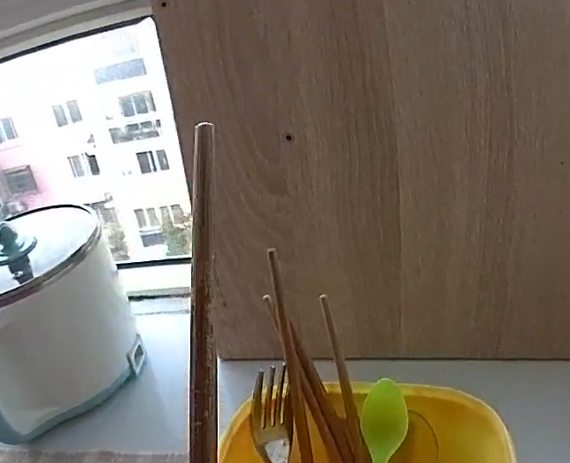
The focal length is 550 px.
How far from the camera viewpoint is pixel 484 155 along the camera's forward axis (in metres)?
0.413

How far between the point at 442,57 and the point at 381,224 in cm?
14.6

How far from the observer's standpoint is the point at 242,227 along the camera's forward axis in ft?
1.506

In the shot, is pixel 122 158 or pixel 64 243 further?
pixel 122 158

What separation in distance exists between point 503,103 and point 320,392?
0.274 m

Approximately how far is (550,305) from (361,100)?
0.789ft

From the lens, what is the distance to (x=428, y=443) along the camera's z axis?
273mm

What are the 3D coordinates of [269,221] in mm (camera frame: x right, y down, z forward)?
(-13, -8, 454)

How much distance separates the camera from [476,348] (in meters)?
0.473

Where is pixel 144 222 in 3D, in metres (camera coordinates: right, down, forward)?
(-0.160, -0.013, 0.617)

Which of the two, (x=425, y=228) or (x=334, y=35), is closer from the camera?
(x=334, y=35)

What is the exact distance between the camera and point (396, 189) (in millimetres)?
432

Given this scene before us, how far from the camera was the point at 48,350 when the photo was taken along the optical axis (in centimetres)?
41.3

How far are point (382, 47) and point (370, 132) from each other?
68 millimetres

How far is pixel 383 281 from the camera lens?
46.1 centimetres

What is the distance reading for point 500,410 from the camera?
1.382 feet

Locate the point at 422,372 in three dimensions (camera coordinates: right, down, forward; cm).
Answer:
(12.6, 12.1, 47.0)

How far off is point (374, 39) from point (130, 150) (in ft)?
0.987

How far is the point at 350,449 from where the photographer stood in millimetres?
264

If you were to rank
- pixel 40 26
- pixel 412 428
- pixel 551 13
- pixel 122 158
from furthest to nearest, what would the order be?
1. pixel 122 158
2. pixel 40 26
3. pixel 551 13
4. pixel 412 428

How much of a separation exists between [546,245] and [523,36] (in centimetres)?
17.3

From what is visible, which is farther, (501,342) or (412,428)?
(501,342)

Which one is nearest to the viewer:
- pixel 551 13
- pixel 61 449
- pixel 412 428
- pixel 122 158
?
pixel 412 428
